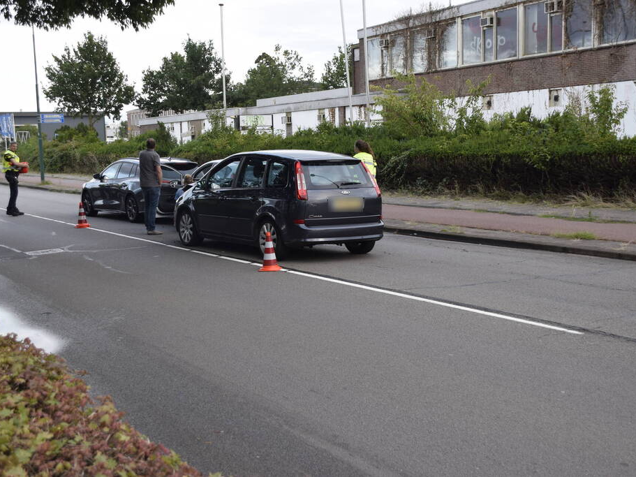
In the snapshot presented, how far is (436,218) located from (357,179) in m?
5.67

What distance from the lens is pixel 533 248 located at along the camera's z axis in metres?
12.6

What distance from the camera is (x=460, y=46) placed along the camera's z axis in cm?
3483

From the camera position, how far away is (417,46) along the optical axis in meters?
37.1

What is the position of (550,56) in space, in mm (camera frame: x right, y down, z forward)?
(9364, -7341, 30521)

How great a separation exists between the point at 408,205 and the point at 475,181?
1.98 meters

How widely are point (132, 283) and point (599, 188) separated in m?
11.6

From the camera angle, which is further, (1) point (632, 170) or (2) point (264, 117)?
(2) point (264, 117)

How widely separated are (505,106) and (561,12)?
4.43 meters

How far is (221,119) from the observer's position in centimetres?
3479

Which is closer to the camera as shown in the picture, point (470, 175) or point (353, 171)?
point (353, 171)

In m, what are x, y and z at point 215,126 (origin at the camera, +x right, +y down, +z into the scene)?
(-4.67, -5.08, 34.29)

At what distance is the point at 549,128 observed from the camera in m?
19.4

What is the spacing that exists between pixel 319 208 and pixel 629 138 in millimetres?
9414

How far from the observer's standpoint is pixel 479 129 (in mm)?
22121

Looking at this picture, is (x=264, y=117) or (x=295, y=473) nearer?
(x=295, y=473)

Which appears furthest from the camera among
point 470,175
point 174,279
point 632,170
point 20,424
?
point 470,175

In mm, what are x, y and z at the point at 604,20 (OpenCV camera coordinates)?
(10705, -8149, 28365)

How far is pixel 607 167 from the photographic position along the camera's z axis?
1673cm

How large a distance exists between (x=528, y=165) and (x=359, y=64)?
26368mm

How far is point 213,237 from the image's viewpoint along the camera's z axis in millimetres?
12613

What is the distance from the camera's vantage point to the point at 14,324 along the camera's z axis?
292 inches

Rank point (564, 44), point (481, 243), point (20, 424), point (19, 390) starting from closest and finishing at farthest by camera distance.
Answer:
point (20, 424), point (19, 390), point (481, 243), point (564, 44)
